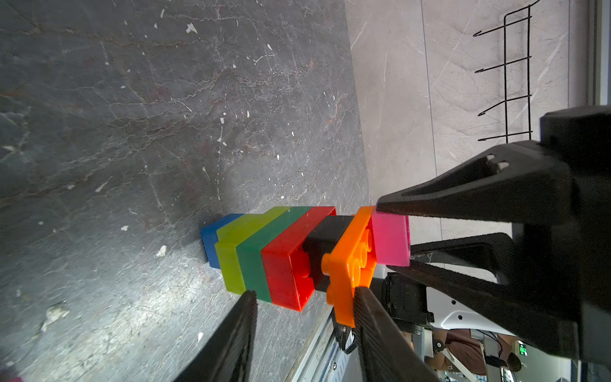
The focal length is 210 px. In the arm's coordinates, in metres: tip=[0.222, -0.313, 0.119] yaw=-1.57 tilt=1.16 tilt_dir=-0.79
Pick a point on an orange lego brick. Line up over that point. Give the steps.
Orange lego brick: at (348, 265)
Where the gripper would land: (173, 279)
Error right in the image ≈ 0.005 m
Error up in the image ≈ 0.016 m
Image right, in the arm's axes = (cos(yaw), sin(yaw)) = (cos(-1.57), sin(-1.57)) = (0.001, -1.000)
Image up, in the arm's axes = (-sin(yaw), cos(yaw)) = (1.000, 0.001)
Move = error right * image right + error up * image up = 0.005 * (0.001, -1.000) + 0.016 * (1.000, 0.001) = (0.016, -0.005) m
Goal = tip + move = (0.222, -0.313) + (0.016, -0.005) = (0.238, -0.318) m
Distance to move = sqrt(0.016^2 + (-0.005)^2) = 0.017 m
Lined up before the move (within 0.02 m)? 0.017 < 0.02, so yes
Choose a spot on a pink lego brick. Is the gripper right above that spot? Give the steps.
Pink lego brick: at (391, 226)
Where the gripper would land: (173, 279)
Error right in the image ≈ 0.046 m
Error up in the image ≈ 0.033 m
Image right, in the arm's axes = (cos(yaw), sin(yaw)) = (cos(-1.57), sin(-1.57)) = (0.001, -1.000)
Image up, in the arm's axes = (-sin(yaw), cos(yaw)) = (1.000, 0.001)
Move = error right * image right + error up * image up = 0.046 * (0.001, -1.000) + 0.033 * (1.000, 0.001) = (0.033, -0.046) m
Goal = tip + move = (0.222, -0.313) + (0.033, -0.046) = (0.255, -0.359) m
Distance to move = sqrt(0.033^2 + (-0.046)^2) = 0.057 m
Lined up (within 0.02 m)? 0.057 >= 0.02, so no
